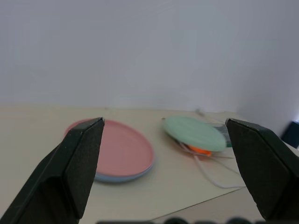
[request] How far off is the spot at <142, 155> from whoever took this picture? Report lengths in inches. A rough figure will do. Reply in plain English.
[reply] The spot at <142, 155> lies at roughly 16 in from the camera.
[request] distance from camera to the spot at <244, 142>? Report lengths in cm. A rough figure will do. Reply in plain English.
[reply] The range from the camera to the spot at <244, 142> is 8 cm.
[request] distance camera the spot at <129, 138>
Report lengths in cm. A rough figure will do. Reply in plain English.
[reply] Looking through the camera, the spot at <129, 138> is about 45 cm away.
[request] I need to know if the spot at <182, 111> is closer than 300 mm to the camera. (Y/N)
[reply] N
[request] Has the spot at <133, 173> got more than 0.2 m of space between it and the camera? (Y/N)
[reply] Y
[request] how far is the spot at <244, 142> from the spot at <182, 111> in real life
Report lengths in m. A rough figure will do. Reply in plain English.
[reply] The spot at <182, 111> and the spot at <244, 142> sit about 0.73 m from each other.
